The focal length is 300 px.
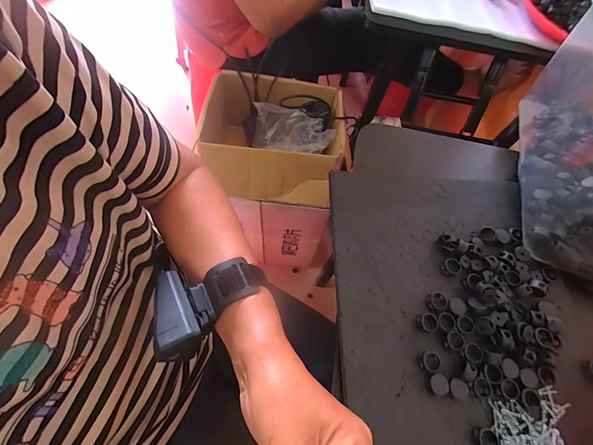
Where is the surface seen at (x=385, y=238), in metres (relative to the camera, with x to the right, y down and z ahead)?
(0.097, 0.018, 0.322)

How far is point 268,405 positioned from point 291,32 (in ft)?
2.972

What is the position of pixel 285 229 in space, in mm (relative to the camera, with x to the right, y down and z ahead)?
(-30, 18, 784)

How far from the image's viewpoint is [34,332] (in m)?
0.180

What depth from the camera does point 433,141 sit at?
0.396m

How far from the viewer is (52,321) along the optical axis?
0.192 metres

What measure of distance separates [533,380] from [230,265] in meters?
0.290

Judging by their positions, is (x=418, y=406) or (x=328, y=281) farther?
(x=328, y=281)

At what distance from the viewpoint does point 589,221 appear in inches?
12.20

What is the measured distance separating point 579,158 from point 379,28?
1.254 ft

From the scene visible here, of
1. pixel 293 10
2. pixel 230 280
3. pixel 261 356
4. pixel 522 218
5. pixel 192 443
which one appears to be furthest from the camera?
pixel 293 10

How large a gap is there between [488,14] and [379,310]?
0.667 m

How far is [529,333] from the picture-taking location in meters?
0.273

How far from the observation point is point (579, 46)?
358 mm

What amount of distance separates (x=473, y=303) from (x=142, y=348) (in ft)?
1.049

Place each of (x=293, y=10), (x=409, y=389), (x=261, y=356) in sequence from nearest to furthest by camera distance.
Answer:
(x=261, y=356) → (x=409, y=389) → (x=293, y=10)

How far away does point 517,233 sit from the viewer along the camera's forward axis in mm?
336

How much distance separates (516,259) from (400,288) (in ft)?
0.433

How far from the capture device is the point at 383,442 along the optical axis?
0.792 feet

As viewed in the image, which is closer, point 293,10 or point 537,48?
point 537,48

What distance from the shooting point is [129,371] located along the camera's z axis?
267 millimetres

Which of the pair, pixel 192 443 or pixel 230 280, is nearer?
pixel 230 280

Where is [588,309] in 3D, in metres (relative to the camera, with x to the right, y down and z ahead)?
(0.315, 0.093, 0.318)
